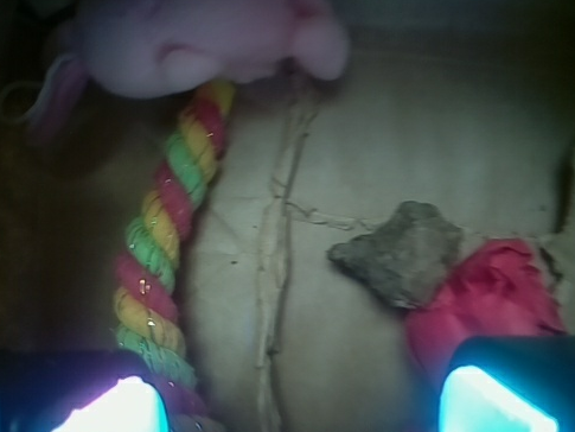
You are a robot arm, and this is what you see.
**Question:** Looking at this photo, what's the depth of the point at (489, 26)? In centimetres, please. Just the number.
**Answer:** 15.0

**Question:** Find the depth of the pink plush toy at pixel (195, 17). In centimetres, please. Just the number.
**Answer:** 11.1

